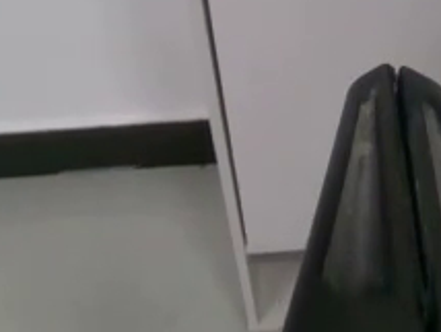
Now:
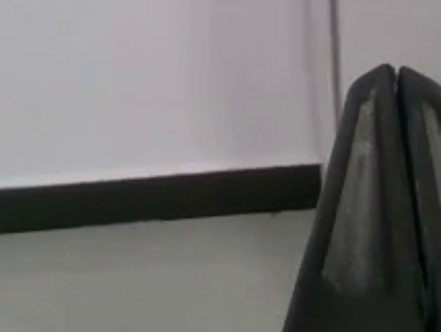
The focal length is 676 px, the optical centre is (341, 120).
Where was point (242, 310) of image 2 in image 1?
[157, 265]
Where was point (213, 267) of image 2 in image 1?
[133, 221]
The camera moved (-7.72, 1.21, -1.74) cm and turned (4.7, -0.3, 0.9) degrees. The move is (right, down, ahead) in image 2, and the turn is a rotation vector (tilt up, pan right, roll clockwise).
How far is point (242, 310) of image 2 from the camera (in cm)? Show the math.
Match in image 1: (157, 265)
Lens distortion: small
With the camera's turn undone = (157, 265) rotated by (-4.7, 0.3, -0.9) degrees = (160, 327)
Disparity in x = 160 - 242 = -82 px
Pixels from centre = 160 - 341 = -181 px
Depth = (focal length · move right - pixels from centre · move ahead) / disparity = (676 · (-7.72) - (-181) · (-1.74)) / (-82) = (-5218.72 - 314.94) / (-82) = -5533.66 / (-82) = 67.5 cm
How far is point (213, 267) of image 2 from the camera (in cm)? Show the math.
Match in image 1: (133, 221)
Lens distortion: small
With the camera's turn undone = (133, 221) rotated by (-4.7, 0.3, -0.9) degrees = (136, 282)
Disparity in x = 136 - 213 = -77 px
Pixels from centre = 136 - 341 = -205 px
Depth = (focal length · move right - pixels from centre · move ahead) / disparity = (676 · (-7.72) - (-205) · (-1.74)) / (-77) = (-5218.72 - 356.7) / (-77) = -5575.42 / (-77) = 72.4 cm
